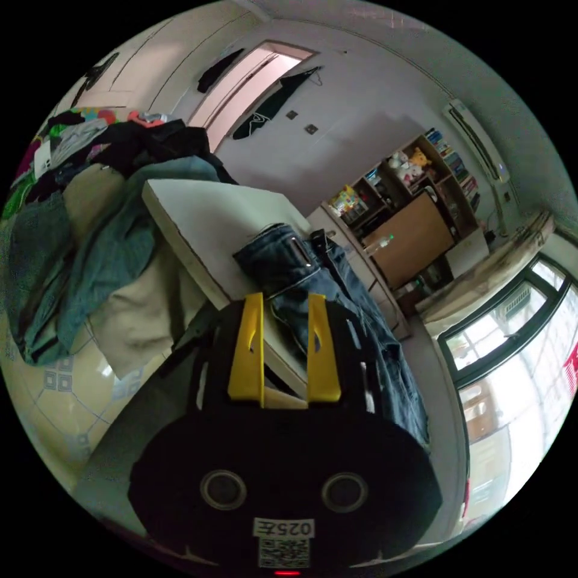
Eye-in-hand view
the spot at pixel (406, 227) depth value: 1.27 meters.
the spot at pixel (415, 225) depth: 1.24 meters.
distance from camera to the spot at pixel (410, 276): 1.44 meters.
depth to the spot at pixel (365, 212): 1.40 meters.
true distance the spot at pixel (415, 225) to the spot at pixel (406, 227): 0.10 meters.
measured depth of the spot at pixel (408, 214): 1.22 meters.
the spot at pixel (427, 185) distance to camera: 1.05 meters.
